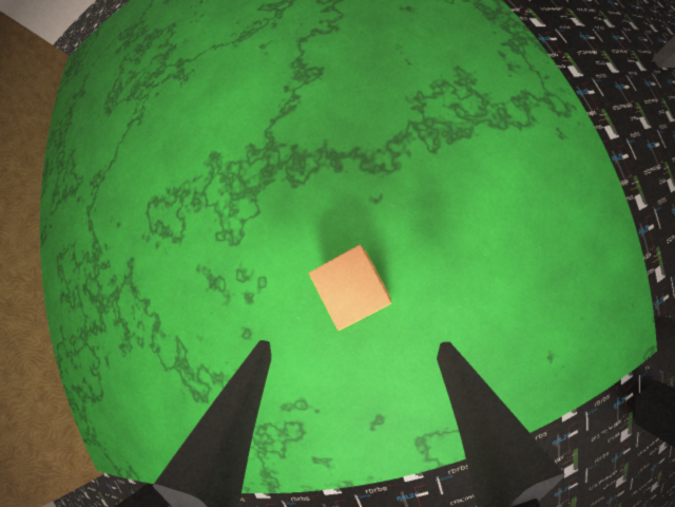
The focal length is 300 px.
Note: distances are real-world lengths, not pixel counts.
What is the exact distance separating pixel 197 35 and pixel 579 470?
6.312ft

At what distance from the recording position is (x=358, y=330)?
0.805 ft

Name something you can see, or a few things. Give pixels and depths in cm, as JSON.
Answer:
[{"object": "block", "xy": [350, 287], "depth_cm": 19.7}]

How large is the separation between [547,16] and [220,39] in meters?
1.788

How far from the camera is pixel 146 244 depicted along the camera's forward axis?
0.295m

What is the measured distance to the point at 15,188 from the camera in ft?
1.010

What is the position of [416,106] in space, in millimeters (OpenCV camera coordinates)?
(75, -141, 252)

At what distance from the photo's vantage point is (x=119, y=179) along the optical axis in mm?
316

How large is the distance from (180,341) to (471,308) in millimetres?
289

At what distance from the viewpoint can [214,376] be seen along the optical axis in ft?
0.873

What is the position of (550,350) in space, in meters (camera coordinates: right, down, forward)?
(0.194, 0.088, 0.211)

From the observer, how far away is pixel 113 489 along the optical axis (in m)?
1.203

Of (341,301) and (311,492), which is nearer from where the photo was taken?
(341,301)

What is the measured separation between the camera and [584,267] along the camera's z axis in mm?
211

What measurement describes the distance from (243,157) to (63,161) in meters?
0.423

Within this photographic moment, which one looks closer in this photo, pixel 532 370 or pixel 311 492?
pixel 532 370

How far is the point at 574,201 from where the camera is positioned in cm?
21.7

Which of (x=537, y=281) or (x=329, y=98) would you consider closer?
(x=537, y=281)
